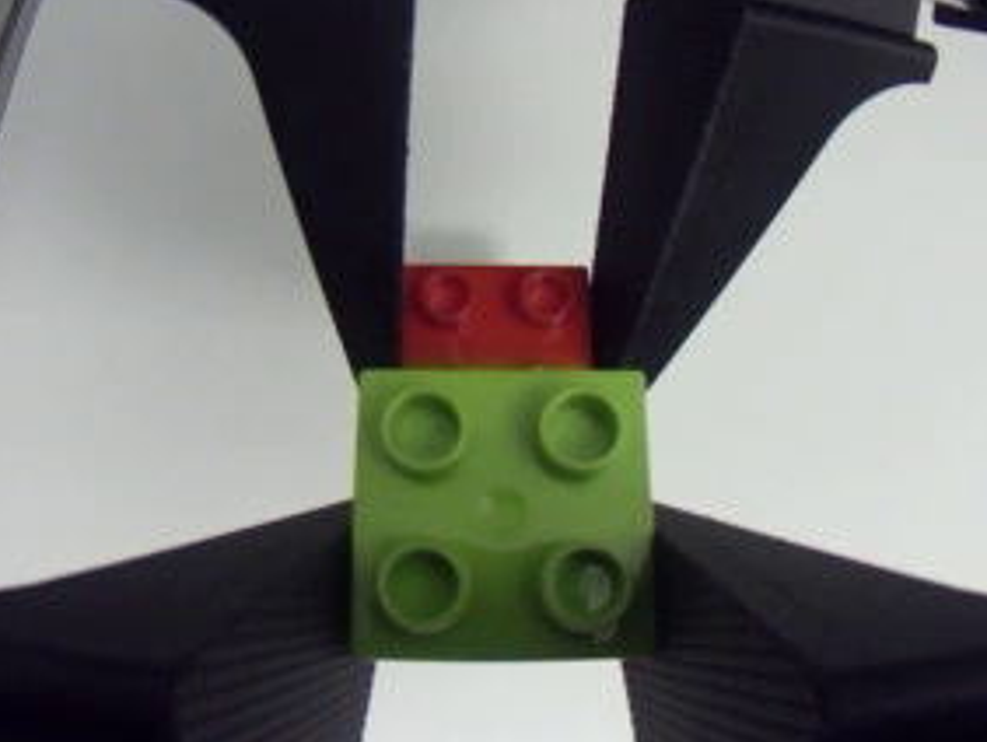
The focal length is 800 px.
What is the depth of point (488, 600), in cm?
7.8
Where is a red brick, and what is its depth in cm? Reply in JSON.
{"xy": [498, 313], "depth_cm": 12.9}
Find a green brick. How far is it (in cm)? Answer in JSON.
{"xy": [505, 516], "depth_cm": 8.2}
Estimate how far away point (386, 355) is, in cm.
11.2
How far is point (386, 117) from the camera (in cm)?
9.0
